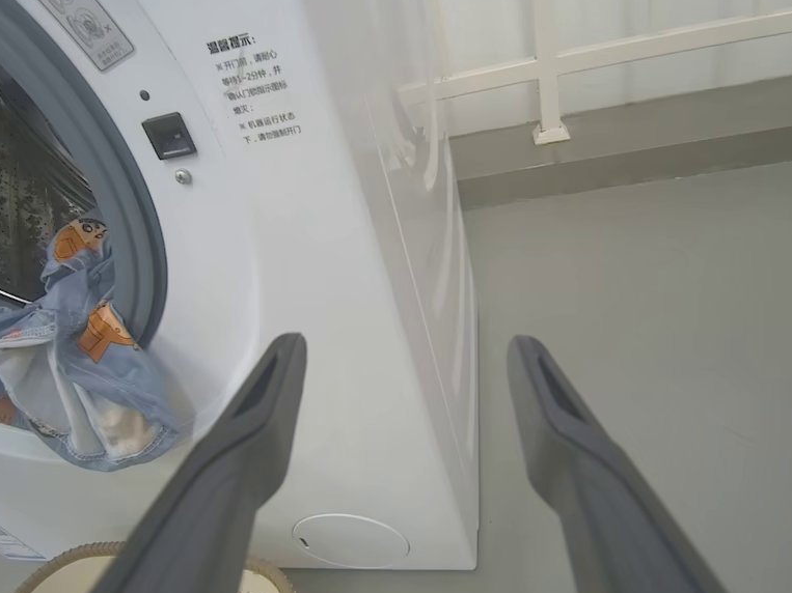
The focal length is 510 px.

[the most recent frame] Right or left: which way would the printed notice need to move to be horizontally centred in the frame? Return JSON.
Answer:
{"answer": "right"}
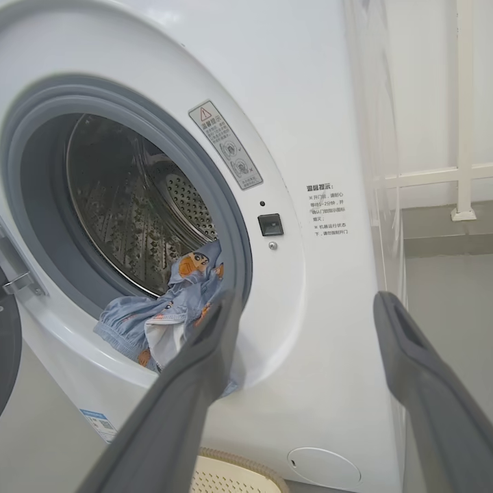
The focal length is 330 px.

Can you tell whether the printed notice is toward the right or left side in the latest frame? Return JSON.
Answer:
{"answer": "right"}
